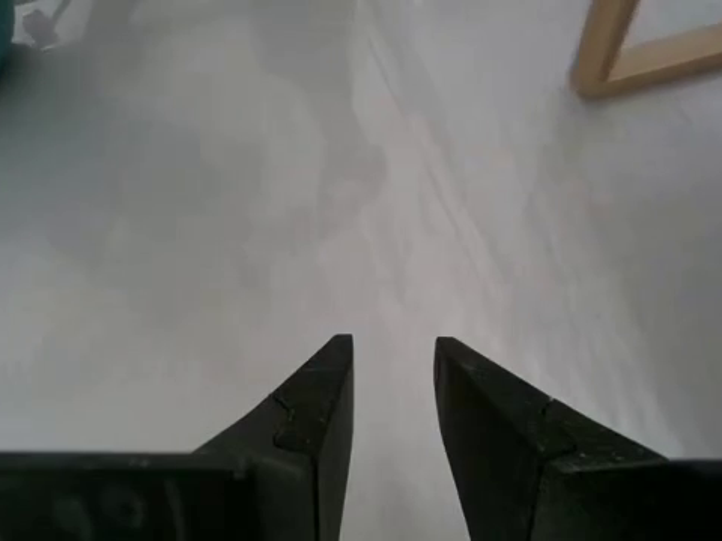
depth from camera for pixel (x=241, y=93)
Depth: 30.0 cm.
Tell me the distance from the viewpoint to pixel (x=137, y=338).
That's 22.1 cm.
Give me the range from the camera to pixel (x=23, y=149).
Estimated at 29.9 cm.
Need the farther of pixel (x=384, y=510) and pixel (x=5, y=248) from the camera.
Pixel (x=5, y=248) is further.
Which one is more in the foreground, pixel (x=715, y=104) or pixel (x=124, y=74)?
Pixel (x=715, y=104), it seems.
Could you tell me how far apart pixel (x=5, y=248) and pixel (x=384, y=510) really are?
I'd say 24.2 cm.
